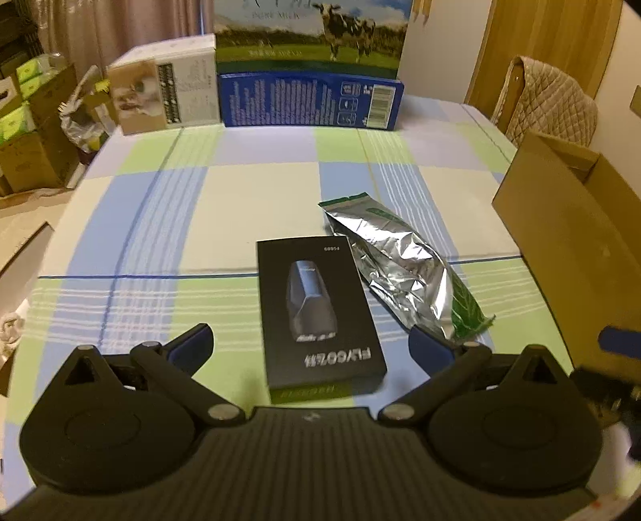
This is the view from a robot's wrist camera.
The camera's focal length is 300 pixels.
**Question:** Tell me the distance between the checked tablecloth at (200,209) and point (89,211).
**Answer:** 16.2cm

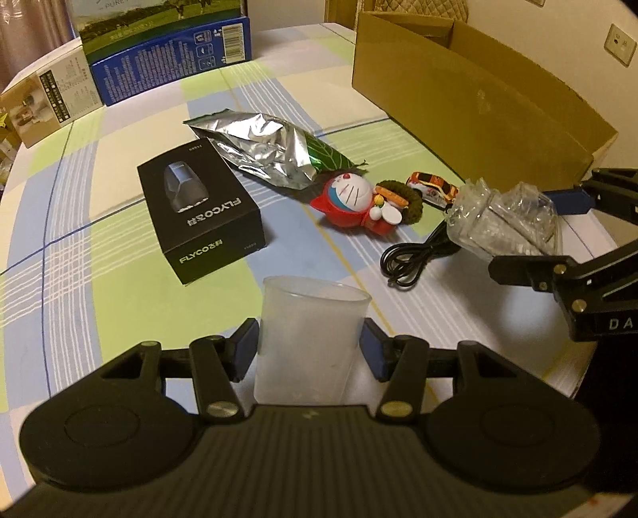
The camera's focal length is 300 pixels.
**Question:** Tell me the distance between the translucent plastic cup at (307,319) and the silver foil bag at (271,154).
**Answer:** 19.2cm

